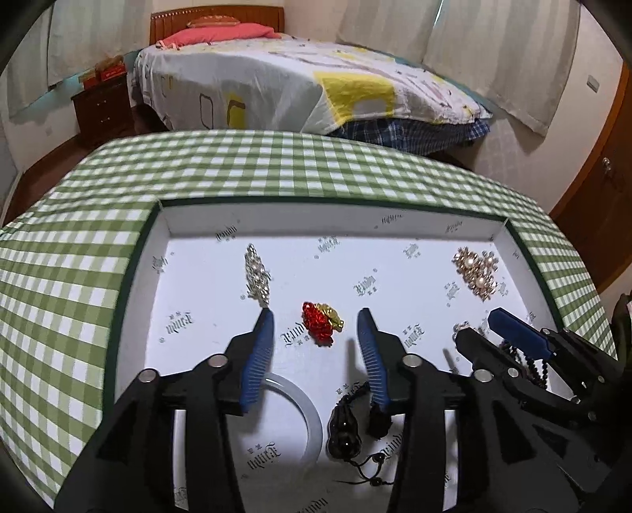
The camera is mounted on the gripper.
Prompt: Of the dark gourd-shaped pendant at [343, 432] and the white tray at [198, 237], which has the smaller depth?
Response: The dark gourd-shaped pendant

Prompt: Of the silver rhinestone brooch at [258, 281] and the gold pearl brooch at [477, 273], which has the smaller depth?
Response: The silver rhinestone brooch

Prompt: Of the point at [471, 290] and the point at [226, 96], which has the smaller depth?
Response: The point at [471, 290]

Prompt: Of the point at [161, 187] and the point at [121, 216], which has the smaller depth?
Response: The point at [121, 216]

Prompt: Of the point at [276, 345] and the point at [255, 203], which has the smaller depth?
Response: The point at [276, 345]

